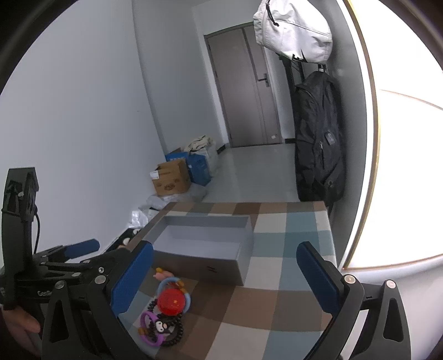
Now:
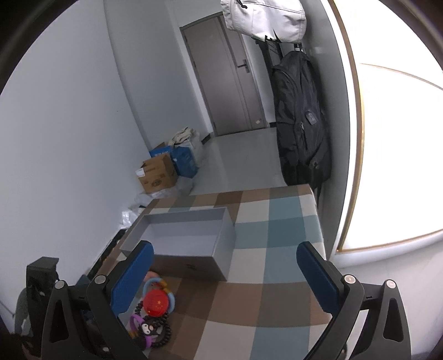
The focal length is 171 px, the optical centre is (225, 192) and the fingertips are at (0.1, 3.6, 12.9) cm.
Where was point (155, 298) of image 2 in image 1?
[171, 297]
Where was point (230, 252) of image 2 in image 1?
[248, 258]
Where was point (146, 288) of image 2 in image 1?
[161, 287]
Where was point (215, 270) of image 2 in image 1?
[235, 274]
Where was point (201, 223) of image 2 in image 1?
[222, 229]
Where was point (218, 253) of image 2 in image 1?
[241, 258]
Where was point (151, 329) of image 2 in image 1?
[165, 327]
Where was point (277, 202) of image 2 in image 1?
[294, 215]
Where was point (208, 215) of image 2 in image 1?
[229, 221]
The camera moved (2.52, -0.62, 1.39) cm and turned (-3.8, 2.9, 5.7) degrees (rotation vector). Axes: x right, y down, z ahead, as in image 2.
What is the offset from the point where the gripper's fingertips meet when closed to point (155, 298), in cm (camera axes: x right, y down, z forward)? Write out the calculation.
Same point in image 1: (171, 297)
Lens distortion: too large to triangulate
Depth by eye ~ 18.4 cm
Right of the camera ~ -9.5 cm
Down from the camera ~ 14.3 cm
From the fingertips = (right, down, depth) - fingertips = (-9.5, 14.3, 18.4) - (0.1, 3.6, 12.9) = (-9.6, 10.7, 5.5) cm
Would the fingertips close on that exact spot? no
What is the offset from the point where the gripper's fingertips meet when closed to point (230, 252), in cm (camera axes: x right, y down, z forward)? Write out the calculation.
Same point in image 1: (248, 258)
Lens distortion: too large to triangulate
Depth by eye ~ 24.6 cm
Right of the camera ~ 0.7 cm
Down from the camera ~ 9.0 cm
From the fingertips = (right, down, depth) - fingertips = (0.7, 9.0, 24.6) - (0.1, 3.6, 12.9) = (0.6, 5.4, 11.7) cm
Would the fingertips close on that exact spot? no
